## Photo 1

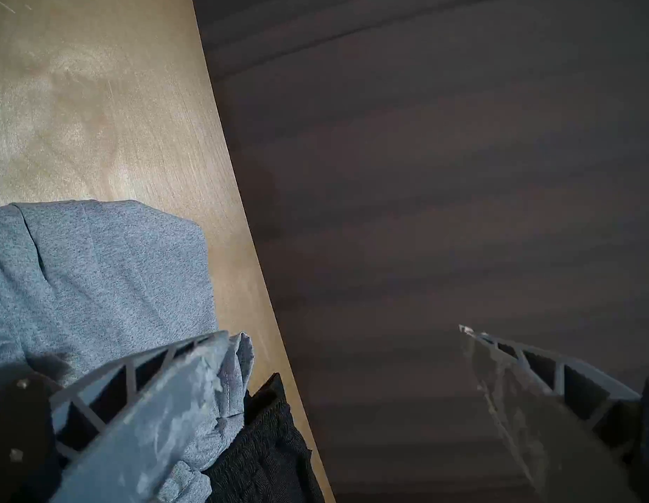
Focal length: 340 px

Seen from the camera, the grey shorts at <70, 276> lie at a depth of 189 millimetres.
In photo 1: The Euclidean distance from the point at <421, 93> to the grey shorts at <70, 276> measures 809 millimetres.
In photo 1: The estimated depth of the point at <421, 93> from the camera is 784 millimetres.
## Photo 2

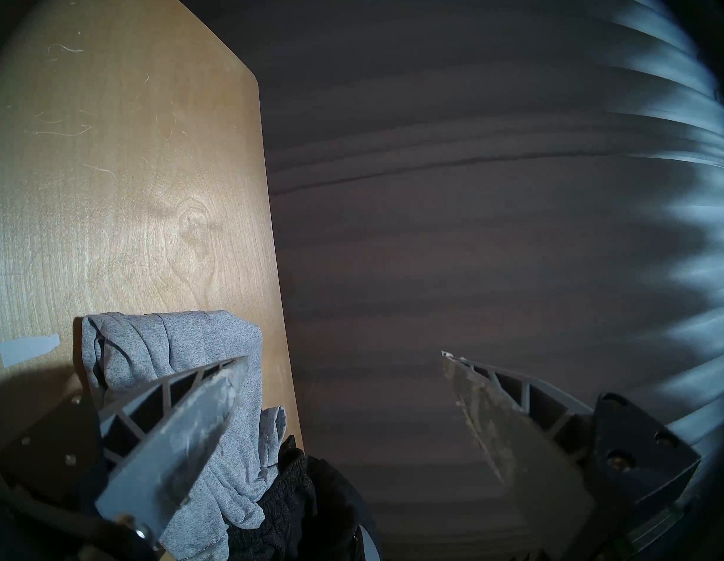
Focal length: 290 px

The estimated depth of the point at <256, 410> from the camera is 331 millimetres.
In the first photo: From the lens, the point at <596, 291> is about 785 millimetres away.
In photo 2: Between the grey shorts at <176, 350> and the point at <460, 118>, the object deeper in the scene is the point at <460, 118>.
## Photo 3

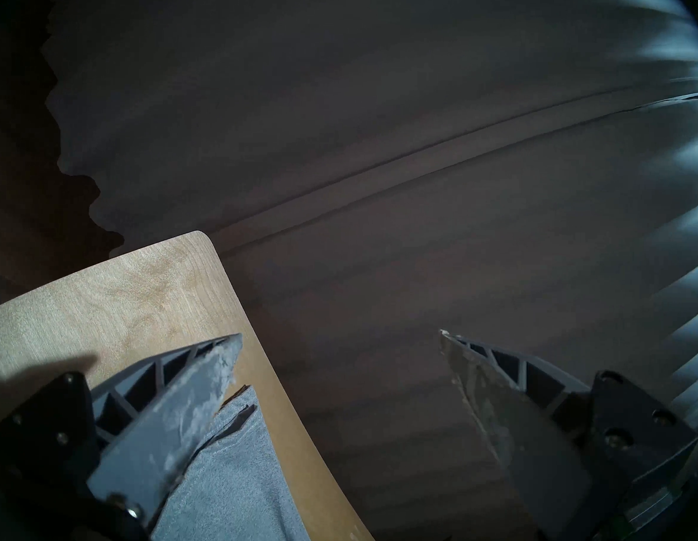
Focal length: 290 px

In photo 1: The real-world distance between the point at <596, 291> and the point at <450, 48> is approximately 720 millimetres.
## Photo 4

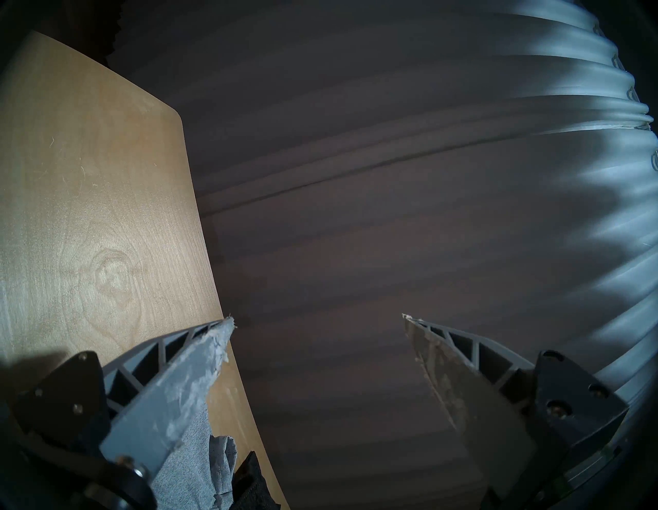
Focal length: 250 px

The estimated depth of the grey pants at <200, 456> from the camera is 253 millimetres.
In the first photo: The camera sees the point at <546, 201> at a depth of 773 millimetres.
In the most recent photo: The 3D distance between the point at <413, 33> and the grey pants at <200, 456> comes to 1288 millimetres.
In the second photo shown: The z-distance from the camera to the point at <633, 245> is 828 millimetres.
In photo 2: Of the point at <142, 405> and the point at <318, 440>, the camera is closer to the point at <142, 405>.
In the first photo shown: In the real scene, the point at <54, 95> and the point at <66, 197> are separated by 72 millimetres, point to point.
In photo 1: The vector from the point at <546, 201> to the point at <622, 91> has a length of 324 millimetres.
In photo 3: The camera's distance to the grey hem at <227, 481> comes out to 219 millimetres.
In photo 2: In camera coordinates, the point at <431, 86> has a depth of 868 millimetres.
